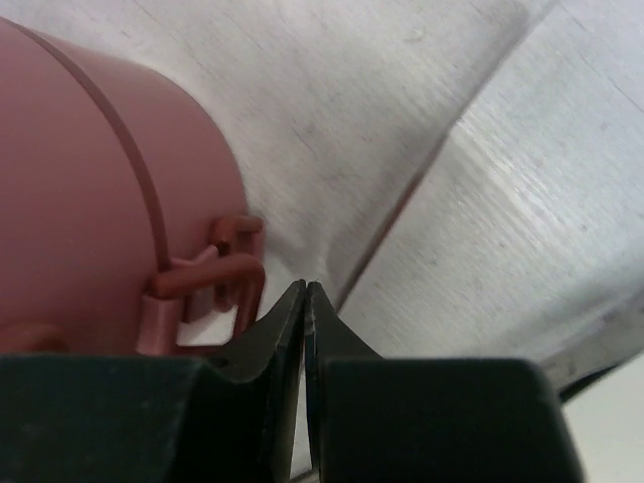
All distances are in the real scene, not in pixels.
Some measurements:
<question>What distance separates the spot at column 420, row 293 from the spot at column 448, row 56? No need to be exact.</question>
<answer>10 centimeters</answer>
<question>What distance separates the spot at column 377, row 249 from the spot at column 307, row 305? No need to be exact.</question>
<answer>6 centimeters</answer>
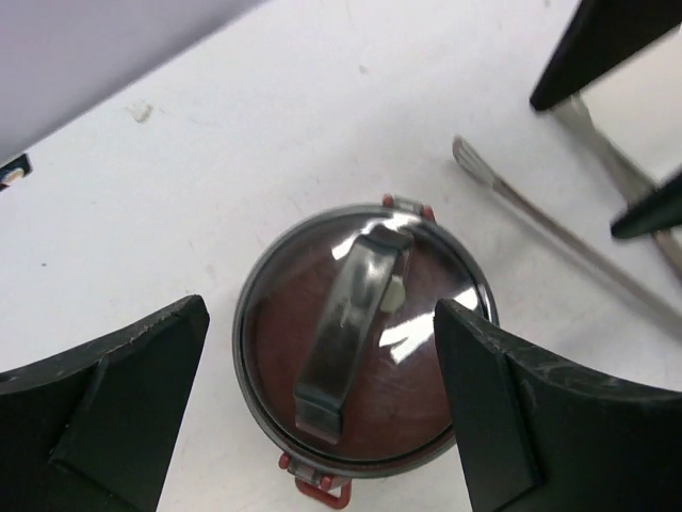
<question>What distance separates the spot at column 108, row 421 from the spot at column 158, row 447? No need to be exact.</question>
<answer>3 centimeters</answer>
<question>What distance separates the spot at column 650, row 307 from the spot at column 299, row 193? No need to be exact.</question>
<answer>32 centimeters</answer>
